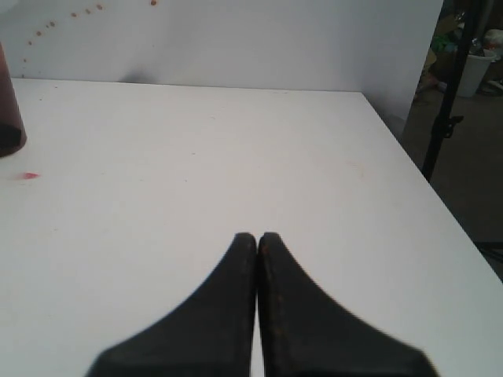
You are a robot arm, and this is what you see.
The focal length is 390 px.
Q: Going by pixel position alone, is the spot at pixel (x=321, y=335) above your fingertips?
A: No.
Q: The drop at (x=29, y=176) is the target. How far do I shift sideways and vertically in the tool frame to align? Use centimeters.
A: 24.5 cm left, 8.3 cm down.
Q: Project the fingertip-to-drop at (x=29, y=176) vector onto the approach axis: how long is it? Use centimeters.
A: Approx. 31.0 cm.
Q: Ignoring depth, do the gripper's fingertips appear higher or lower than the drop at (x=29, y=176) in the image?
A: Lower.
